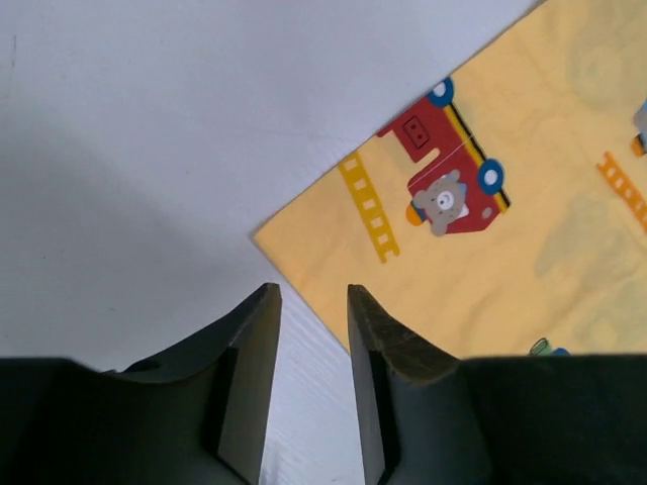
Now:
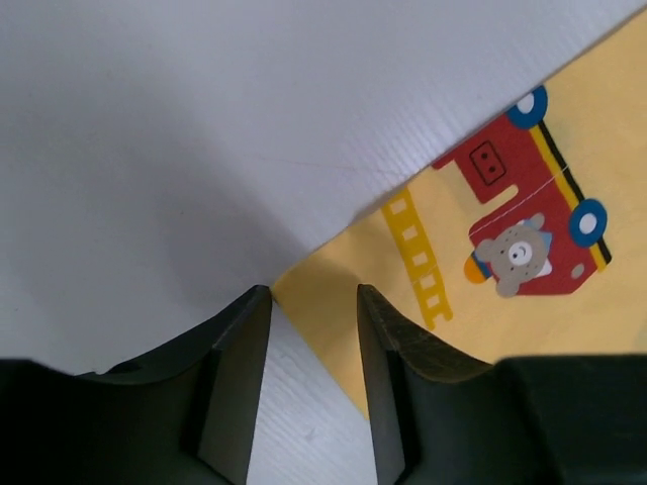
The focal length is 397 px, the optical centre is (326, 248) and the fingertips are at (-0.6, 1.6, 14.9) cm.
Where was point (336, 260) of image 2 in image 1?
[307, 209]
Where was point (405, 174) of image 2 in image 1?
[357, 140]
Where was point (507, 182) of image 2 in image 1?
[431, 146]
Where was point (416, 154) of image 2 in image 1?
[363, 125]
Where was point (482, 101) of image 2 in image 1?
[408, 87]
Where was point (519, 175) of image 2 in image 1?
[439, 141]
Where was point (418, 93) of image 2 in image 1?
[358, 79]
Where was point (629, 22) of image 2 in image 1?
[503, 34]
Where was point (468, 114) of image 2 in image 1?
[399, 96]
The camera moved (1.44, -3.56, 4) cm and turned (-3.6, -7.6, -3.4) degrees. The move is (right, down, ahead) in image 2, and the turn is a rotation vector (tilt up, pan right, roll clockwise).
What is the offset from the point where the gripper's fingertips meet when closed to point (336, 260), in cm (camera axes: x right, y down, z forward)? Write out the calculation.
Same point in image 1: (307, 209)
Lens distortion: small
With the camera's turn undone = (307, 209) rotated by (3.6, 7.6, 3.4) degrees = (363, 184)
Parallax in y = 184 − 260 = -76 px
Pixels from centre = 184 − 248 = -64 px
Depth = (focal length × move down − pixels from centre × move ahead) ÷ parallax = (397 × (-3.56) − (-64) × 4) ÷ (-76) = (-1413.32 − (-256)) ÷ (-76) = -1157.32 ÷ (-76) = 15.2 cm
Right of the camera = (x − centre x) × depth ÷ focal length = (336 − 326) × 15.2 ÷ 397 = 0.4 cm
Down from the camera = (y − centre y) × depth ÷ focal length = (260 − 248) × 15.2 ÷ 397 = 0.5 cm
Offset = (right, down, depth) − fingertips = (0.4, 0.5, 15.2) − (-0.6, 1.6, 14.9) = (1.0, -1.1, 0.3) cm
Between the fingers? maybe
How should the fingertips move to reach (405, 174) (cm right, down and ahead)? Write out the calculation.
Same point in image 1: (357, 140)
Lens distortion: small
With the camera's turn undone = (357, 140) rotated by (3.6, 7.6, 3.4) degrees = (419, 114)
Parallax in y = 114 − 174 = -60 px
Pixels from centre = 114 − 248 = -134 px
Depth = (focal length × move down − pixels from centre × move ahead) ÷ parallax = (397 × (-3.56) − (-134) × 4) ÷ (-60) = (-1413.32 − (-536)) ÷ (-60) = -877.32 ÷ (-60) = 14.6 cm
Right of the camera = (x − centre x) × depth ÷ focal length = (405 − 326) × 14.6 ÷ 397 = 2.9 cm
Down from the camera = (y − centre y) × depth ÷ focal length = (174 − 248) × 14.6 ÷ 397 = -2.7 cm
Offset = (right, down, depth) − fingertips = (2.9, -2.7, 14.6) − (-0.6, 1.6, 14.9) = (3.5, -4.3, -0.3) cm
Between the fingers? no
